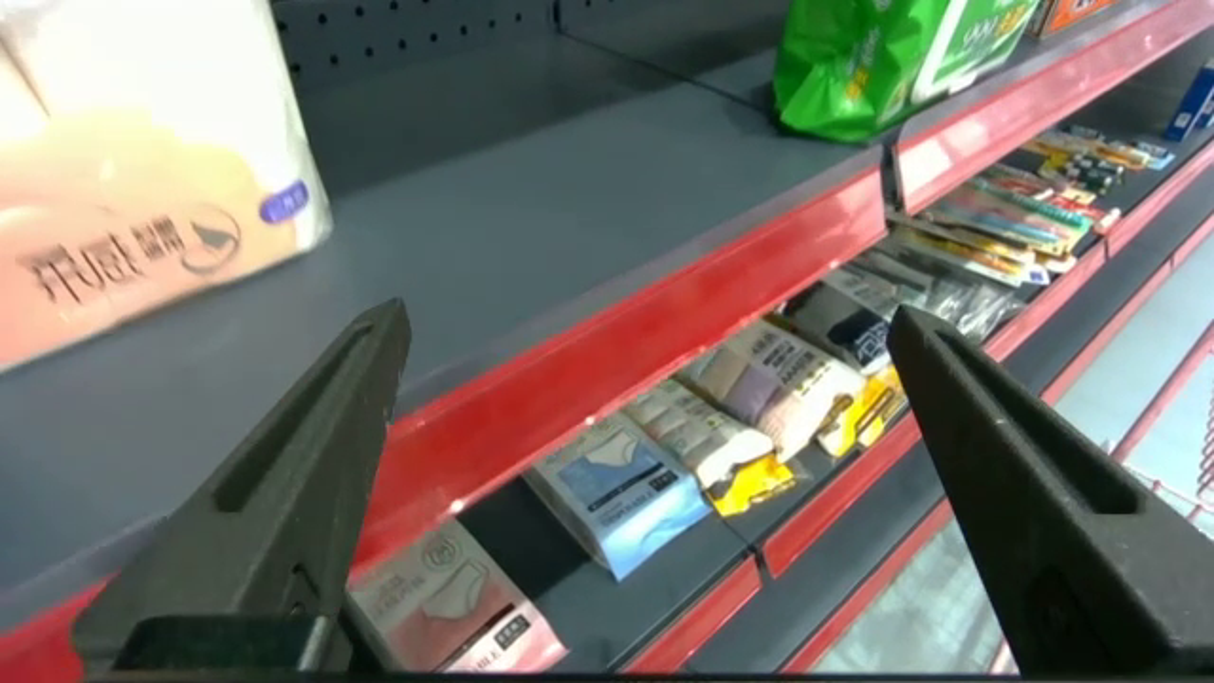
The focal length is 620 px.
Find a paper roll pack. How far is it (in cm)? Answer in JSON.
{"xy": [162, 192], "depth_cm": 23.2}
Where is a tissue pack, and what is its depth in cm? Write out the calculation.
Location: (613, 484)
Edges: (571, 531), (665, 451)
Size in the image = √((665 - 571)² + (531 - 451)²) = 123 px
Actual size ≈ 12.9 cm
Depth = focal length × actual size / size in the image = 620 × 12.9 / 123 = 65.0 cm
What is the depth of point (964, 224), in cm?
97.0
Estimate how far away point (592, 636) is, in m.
0.57
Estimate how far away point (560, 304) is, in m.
0.24
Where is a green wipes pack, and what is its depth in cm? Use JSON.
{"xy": [875, 55], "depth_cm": 31.2}
